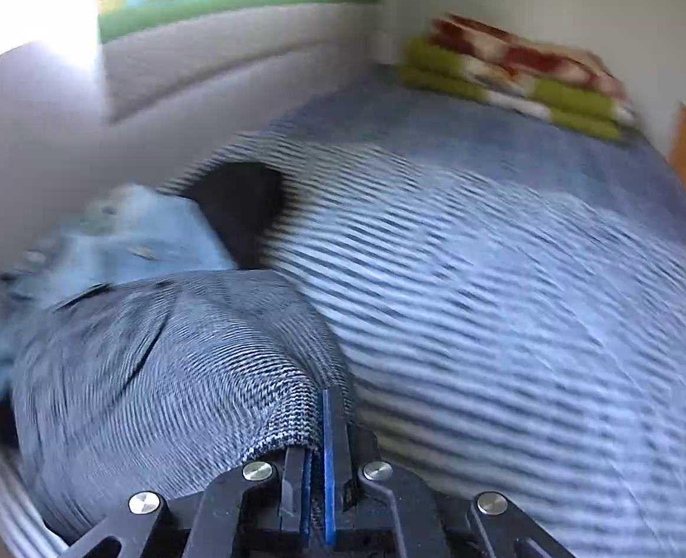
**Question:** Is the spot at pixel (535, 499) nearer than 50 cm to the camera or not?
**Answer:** Yes

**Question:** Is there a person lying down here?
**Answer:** No, nobody is visible.

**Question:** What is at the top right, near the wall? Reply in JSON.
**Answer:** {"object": "folded green, red and white bedding"}

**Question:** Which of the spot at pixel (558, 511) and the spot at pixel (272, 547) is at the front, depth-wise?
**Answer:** The spot at pixel (272, 547)

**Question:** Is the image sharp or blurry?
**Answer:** Blurry, with motion blur

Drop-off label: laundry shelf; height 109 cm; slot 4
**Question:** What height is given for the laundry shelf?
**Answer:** The laundry shelf's height is given as 109 cm.

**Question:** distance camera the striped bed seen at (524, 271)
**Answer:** 49.1 cm

